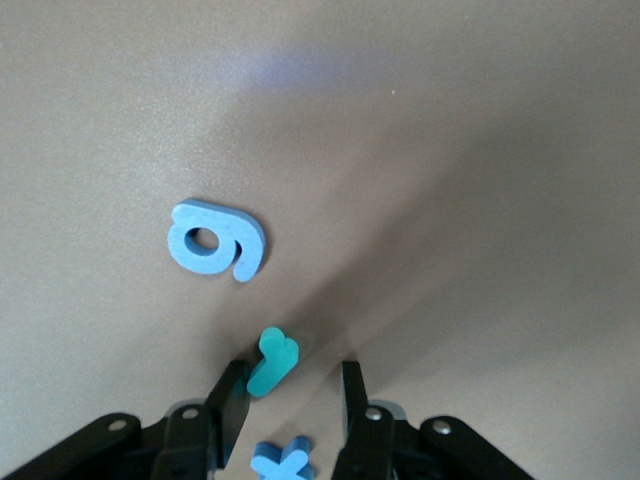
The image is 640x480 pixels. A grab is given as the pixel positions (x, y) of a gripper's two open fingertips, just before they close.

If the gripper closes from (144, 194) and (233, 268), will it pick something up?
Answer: No

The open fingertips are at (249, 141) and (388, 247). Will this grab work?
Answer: No

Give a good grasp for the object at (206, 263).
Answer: [[212, 297], [229, 174]]

